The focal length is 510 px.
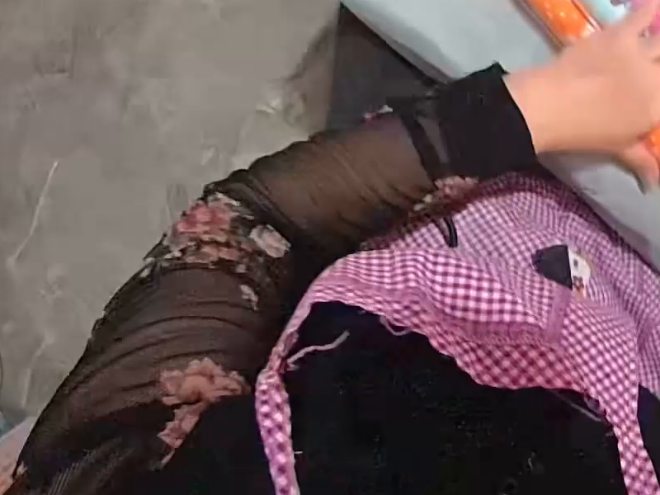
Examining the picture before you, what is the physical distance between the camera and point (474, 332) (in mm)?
248

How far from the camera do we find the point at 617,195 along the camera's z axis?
0.358m

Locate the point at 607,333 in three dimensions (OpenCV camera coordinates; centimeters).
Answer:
(15.9, 5.6, 26.6)

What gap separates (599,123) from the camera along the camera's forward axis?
11.48 inches

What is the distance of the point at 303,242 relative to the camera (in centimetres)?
30.4

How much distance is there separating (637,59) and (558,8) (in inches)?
2.68

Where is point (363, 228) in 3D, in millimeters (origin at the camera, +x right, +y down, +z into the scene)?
(21, -12, 316)

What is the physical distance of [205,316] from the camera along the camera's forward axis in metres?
0.240

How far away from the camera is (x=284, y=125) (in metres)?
0.906

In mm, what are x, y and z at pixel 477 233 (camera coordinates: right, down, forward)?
(110, -10, 369)

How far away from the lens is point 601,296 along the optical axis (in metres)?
0.356

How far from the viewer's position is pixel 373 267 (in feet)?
0.870

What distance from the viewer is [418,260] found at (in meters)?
0.274
